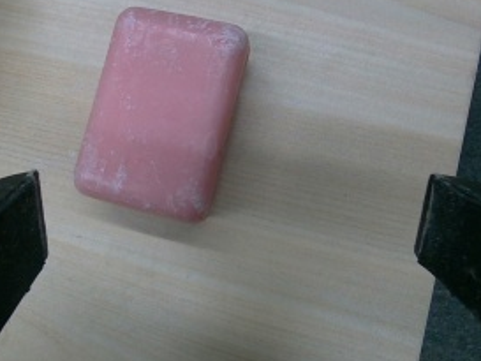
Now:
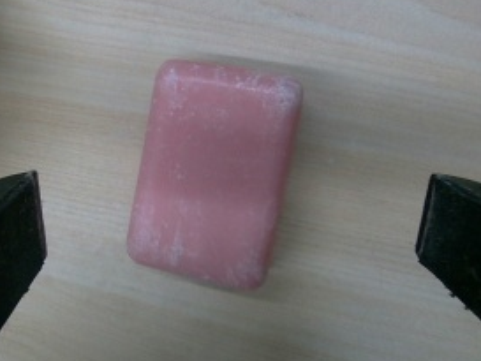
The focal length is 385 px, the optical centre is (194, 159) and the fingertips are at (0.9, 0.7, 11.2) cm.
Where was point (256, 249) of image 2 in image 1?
[196, 177]
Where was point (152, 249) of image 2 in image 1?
[97, 176]
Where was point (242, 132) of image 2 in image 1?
[189, 69]
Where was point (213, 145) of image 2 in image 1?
[162, 80]
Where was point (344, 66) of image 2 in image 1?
[289, 32]
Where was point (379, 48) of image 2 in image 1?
[320, 19]
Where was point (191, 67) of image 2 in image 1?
[148, 12]
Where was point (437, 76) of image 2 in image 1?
[370, 45]
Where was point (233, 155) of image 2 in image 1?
[180, 89]
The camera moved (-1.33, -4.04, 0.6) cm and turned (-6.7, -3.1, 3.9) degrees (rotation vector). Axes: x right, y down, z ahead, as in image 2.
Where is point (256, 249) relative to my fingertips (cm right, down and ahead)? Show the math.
Same point in image 1: (196, 177)
Lens distortion: small
Corrected for the turn = (196, 177) rotated by (6.7, 3.1, -3.9) degrees = (217, 131)
Shift in y = 131 - 249 = -118 px
Pixels from centre = 131 - 159 = -28 px
Depth = (focal length * move down - pixels from centre * move ahead) / shift = (385 * (-4.04) - (-28) * 0.6) / (-118) = (-1555.4 - (-16.8)) / (-118) = -1538.6 / (-118) = 13.0 cm
Right of the camera = (x - centre x) * depth / focal length = (256 - 194) * 13.0 / 385 = 2.1 cm
Down from the camera = (y - centre y) * depth / focal length = (249 - 159) * 13.0 / 385 = 3.0 cm
From the fingertips = (right, down, depth) - fingertips = (2.1, 3.0, 13.0) - (0.9, 0.7, 11.2) = (1.2, 2.3, 1.8) cm
If I closed now, would that point be between the fingertips? no
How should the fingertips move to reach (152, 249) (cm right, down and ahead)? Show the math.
Same point in image 1: (97, 176)
Lens distortion: small
Corrected for the turn = (97, 176) rotated by (6.7, 3.1, -3.9) degrees = (119, 137)
Shift in y = 137 - 249 = -112 px
Pixels from centre = 137 - 159 = -22 px
Depth = (focal length * move down - pixels from centre * move ahead) / shift = (385 * (-4.04) - (-22) * 0.6) / (-112) = (-1555.4 - (-13.2)) / (-112) = -1542.2 / (-112) = 13.8 cm
Right of the camera = (x - centre x) * depth / focal length = (152 - 194) * 13.8 / 385 = -1.5 cm
Down from the camera = (y - centre y) * depth / focal length = (249 - 159) * 13.8 / 385 = 3.2 cm
From the fingertips = (right, down, depth) - fingertips = (-1.5, 3.2, 13.8) - (0.9, 0.7, 11.2) = (-2.4, 2.5, 2.6) cm
If I closed now, would that point be between the fingertips? no
